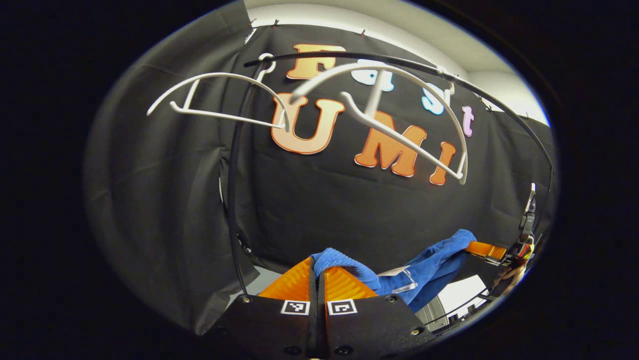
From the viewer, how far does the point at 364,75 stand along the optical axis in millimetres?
613

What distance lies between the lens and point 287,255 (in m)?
0.961

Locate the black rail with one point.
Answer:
[506, 109]

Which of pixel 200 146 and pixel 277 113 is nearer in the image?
pixel 200 146

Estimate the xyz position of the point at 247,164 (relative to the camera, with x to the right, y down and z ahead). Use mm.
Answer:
(-403, -118, 827)

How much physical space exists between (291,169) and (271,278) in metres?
0.959

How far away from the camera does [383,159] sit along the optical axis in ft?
2.408

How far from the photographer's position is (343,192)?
792mm

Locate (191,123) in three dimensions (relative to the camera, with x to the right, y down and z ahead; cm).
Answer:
(-54.3, -28.6, 47.4)

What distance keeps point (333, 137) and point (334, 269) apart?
68.6cm

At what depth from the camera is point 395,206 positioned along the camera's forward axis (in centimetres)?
79.8

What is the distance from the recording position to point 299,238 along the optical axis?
90.2 cm

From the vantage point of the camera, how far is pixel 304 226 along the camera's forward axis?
0.872 meters

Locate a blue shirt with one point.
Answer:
[429,260]

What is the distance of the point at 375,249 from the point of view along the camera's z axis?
87.1 cm

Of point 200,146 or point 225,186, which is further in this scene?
point 225,186

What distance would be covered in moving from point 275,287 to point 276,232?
904 millimetres

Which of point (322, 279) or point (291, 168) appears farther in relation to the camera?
point (291, 168)

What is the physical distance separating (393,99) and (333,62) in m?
0.383
